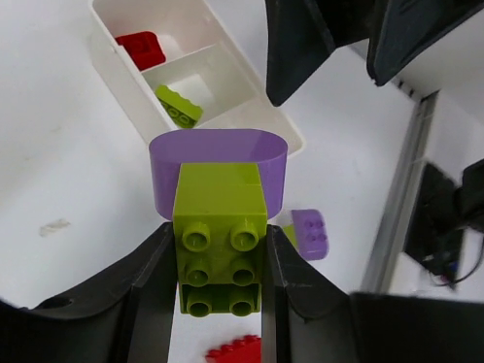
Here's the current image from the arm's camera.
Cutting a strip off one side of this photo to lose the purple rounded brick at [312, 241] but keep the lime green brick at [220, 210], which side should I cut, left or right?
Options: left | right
right
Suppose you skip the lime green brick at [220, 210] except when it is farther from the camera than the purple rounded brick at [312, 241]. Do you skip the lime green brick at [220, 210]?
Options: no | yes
yes
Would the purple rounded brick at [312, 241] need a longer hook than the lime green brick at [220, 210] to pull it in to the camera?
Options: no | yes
yes
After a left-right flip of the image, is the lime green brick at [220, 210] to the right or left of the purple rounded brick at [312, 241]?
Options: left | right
right
